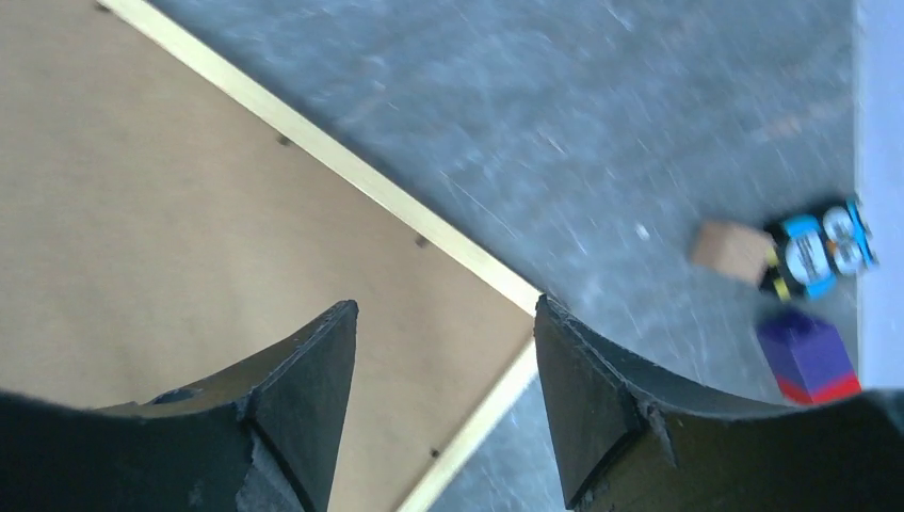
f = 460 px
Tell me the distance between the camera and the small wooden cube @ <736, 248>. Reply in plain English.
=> The distance from the camera to the small wooden cube @ <736, 248> is 27.8 cm.
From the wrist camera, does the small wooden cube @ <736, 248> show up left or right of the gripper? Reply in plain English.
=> To bring the tool in line with the small wooden cube @ <736, 248>, nudge it right.
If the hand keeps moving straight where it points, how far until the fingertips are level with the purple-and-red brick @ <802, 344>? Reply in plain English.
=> Along the gripper's pointing direction, the purple-and-red brick @ <802, 344> lies ahead of the fingertips by 5.8 cm.
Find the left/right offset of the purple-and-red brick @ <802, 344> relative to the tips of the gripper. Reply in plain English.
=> The arm's lateral step to align the jaws with the purple-and-red brick @ <802, 344> is 22.3 cm to the right.
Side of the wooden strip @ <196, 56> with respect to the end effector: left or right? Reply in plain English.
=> The side of the gripper that the wooden strip @ <196, 56> is on is the left.
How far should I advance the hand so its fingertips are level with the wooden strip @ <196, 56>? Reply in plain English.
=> The fingertips would come level with the wooden strip @ <196, 56> after a forward move of 18.4 cm.
